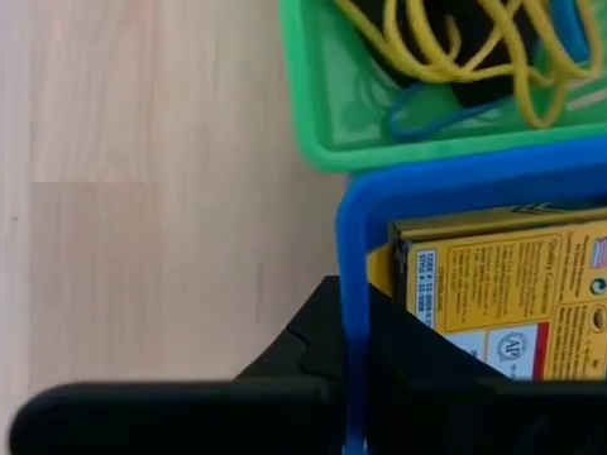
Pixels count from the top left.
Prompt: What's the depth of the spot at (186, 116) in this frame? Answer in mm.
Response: It's 150 mm away.

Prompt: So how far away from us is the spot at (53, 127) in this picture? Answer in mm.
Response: The camera is 149 mm from the spot at (53, 127).

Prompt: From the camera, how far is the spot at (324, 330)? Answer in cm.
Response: Roughly 7.3 cm from the viewpoint.

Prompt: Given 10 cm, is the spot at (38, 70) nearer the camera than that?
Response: No

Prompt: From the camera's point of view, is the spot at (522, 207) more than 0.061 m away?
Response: Yes

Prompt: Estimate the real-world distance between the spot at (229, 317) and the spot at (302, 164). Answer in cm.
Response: Just about 6.2 cm.

